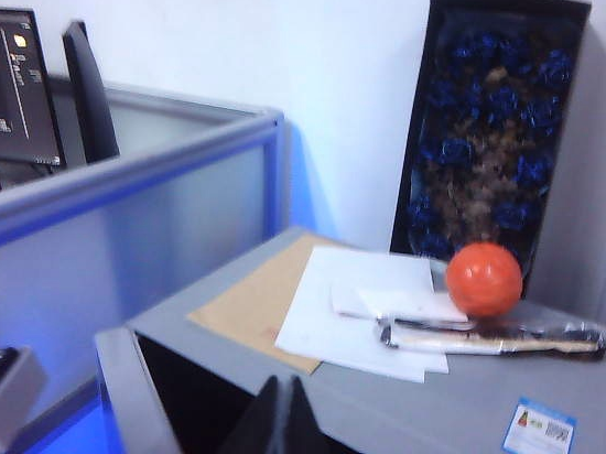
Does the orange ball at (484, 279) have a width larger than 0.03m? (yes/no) yes
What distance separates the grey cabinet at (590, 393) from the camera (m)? Looks like 0.438m.
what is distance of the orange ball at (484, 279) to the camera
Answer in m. Close to 0.501m.
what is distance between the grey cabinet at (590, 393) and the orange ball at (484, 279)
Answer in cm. It's about 13.0cm.
